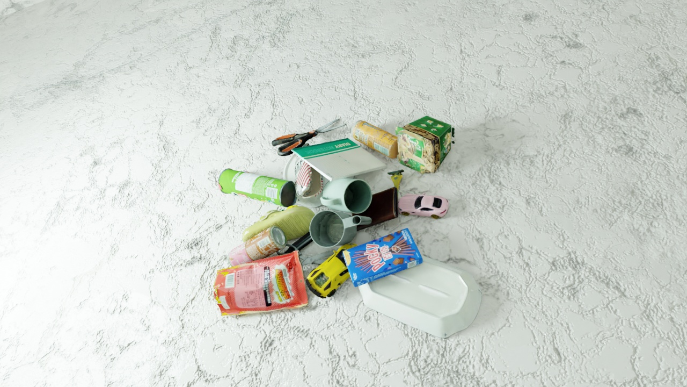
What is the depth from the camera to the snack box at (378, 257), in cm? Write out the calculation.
Opposite edges: (347, 269), (416, 245)
Physical size parallel to the image plane ~ 15.8 cm
Apparent size = sqrt((416 - 347)**2 + (269 - 245)**2) = 73 px
Focal length ~ 490 px
Depth = focal length * physical size / apparent size = 490 * 15.8 / 73 = 106.1 cm
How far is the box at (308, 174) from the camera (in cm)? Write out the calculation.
Opposite edges: (304, 157), (304, 198)
Physical size parallel to the image plane ~ 10.5 cm
Apparent size = 198 - 157 = 41 px
Depth = focal length * physical size / apparent size = 490 * 10.5 / 41 = 125.5 cm
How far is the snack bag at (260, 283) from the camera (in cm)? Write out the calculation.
Opposite edges: (214, 298), (304, 278)
Physical size parallel to the image plane ~ 21.0 cm
Apparent size = sqrt((304 - 214)**2 + (298 - 278)**2) = 92 px
Depth = focal length * physical size / apparent size = 490 * 21.0 / 92 = 111.8 cm
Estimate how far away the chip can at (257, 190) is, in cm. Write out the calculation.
Opposite edges: (218, 179), (296, 195)
Physical size parallel to the image plane ~ 21.0 cm
Apparent size = sqrt((296 - 218)**2 + (195 - 179)**2) = 80 px
Depth = focal length * physical size / apparent size = 490 * 21.0 / 80 = 128.6 cm
